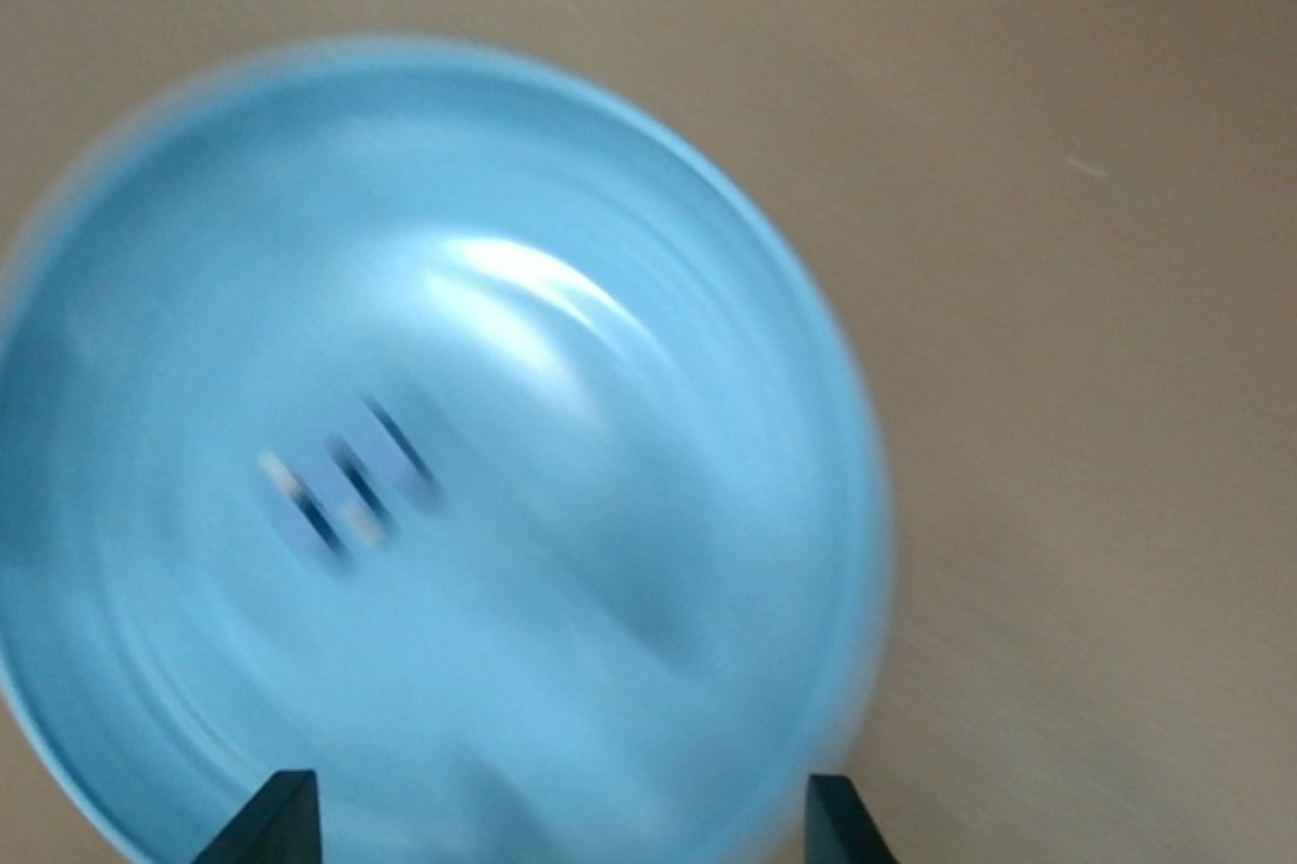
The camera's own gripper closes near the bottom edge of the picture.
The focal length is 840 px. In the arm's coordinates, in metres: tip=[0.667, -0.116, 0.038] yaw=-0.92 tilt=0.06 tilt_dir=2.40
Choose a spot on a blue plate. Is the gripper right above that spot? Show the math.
Blue plate: at (419, 453)
Where the gripper would land: (580, 754)
Gap right in the image: about -0.035 m
Gap up in the image: about 0.072 m
Image right, in the arm's axes = (cos(yaw), sin(yaw)) = (cos(-0.92), sin(-0.92)) = (0.606, -0.796)
Image up, in the arm's axes = (-sin(yaw), cos(yaw)) = (0.796, 0.606)
Move = gap right * image right + gap up * image up = -0.035 * (0.606, -0.796) + 0.072 * (0.796, 0.606) = (0.036, 0.071) m
Goal = tip + move = (0.667, -0.116) + (0.036, 0.071) = (0.703, -0.045) m
Length of the move = sqrt(0.036^2 + 0.071^2) = 0.080 m
Lined up (within 0.02 m)? 0.080 >= 0.02, so no
